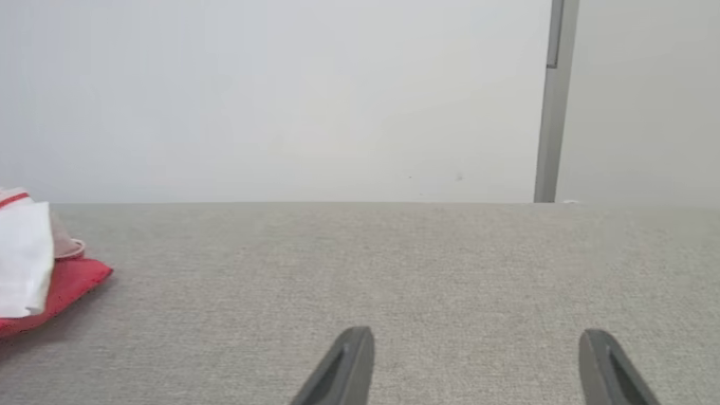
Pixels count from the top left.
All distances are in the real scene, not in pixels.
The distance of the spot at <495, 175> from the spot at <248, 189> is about 0.330 meters.
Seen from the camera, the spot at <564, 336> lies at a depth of 0.274 meters.
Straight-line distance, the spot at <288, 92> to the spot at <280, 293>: 0.404 meters.
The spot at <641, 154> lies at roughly 0.702 meters from the camera.
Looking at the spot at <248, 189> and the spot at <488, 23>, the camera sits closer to the spot at <488, 23>.
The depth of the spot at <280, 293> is 0.337 meters.
